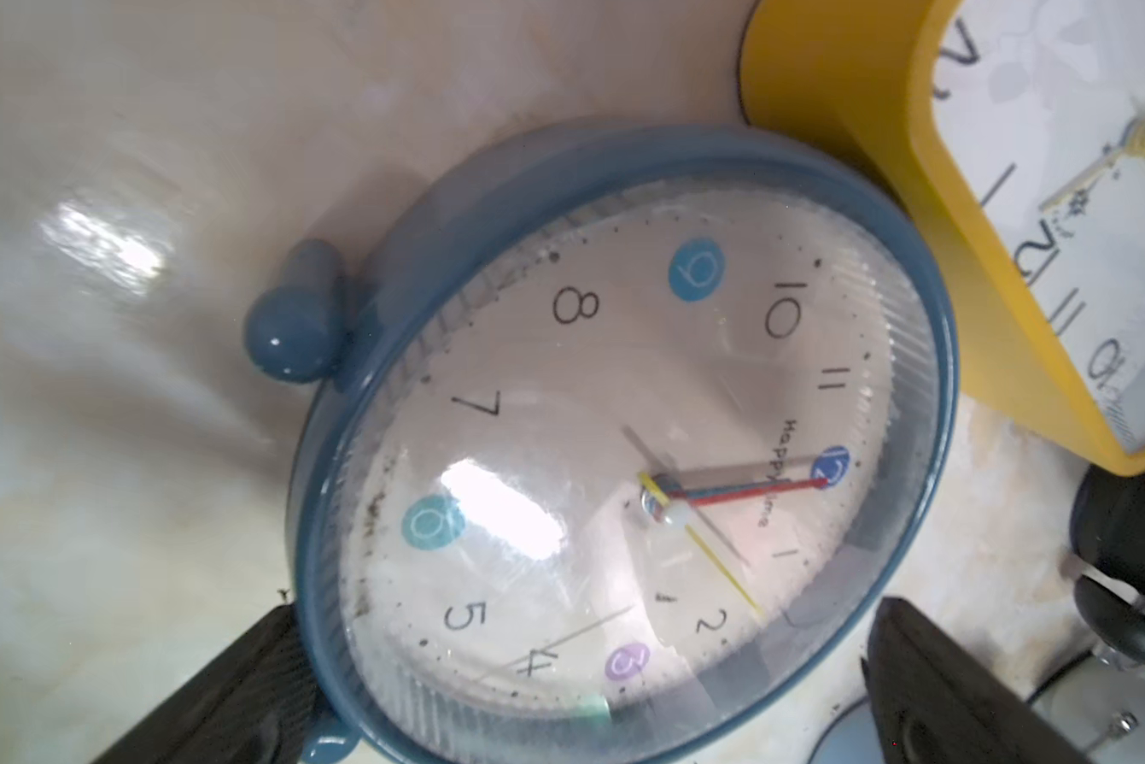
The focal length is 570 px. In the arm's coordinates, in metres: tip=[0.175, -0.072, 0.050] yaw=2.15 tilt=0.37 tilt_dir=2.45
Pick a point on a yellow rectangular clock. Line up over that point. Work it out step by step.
Yellow rectangular clock: at (1075, 23)
Going straight down, the gripper lands at: (564, 588)
Gap right in the image ≈ 0.090 m
Gap up in the image ≈ 0.089 m
Image right, in the arm's axes = (cos(yaw), sin(yaw)) = (cos(2.15), sin(2.15)) = (-0.547, 0.837)
Image up, in the arm's axes = (-sin(yaw), cos(yaw)) = (-0.837, -0.547)
Move = gap right · image right + gap up · image up = 0.090 · (-0.547, 0.837) + 0.089 · (-0.837, -0.547) = (-0.124, 0.027) m
Goal = tip + move = (0.175, -0.072) + (-0.124, 0.027) = (0.051, -0.045) m
Distance to move = √((-0.124)² + 0.027²) = 0.127 m
Already lined up (within 0.02 m)? 0.127 ≥ 0.02, so no
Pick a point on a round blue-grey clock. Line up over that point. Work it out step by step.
Round blue-grey clock: at (637, 350)
Going straight down, the gripper lands at: (564, 588)
Gap right in the image ≈ 0.013 m
Gap up in the image ≈ 0.042 m
Image right, in the arm's axes = (cos(yaw), sin(yaw)) = (cos(2.15), sin(2.15)) = (-0.547, 0.837)
Image up, in the arm's axes = (-sin(yaw), cos(yaw)) = (-0.837, -0.547)
Move = gap right · image right + gap up · image up = 0.013 · (-0.547, 0.837) + 0.042 · (-0.837, -0.547) = (-0.042, -0.012) m
Goal = tip + move = (0.175, -0.072) + (-0.042, -0.012) = (0.133, -0.084) m
Distance to move = √((-0.042)² + (-0.012)²) = 0.044 m
Already lined up (within 0.02 m)? 0.044 ≥ 0.02, so no
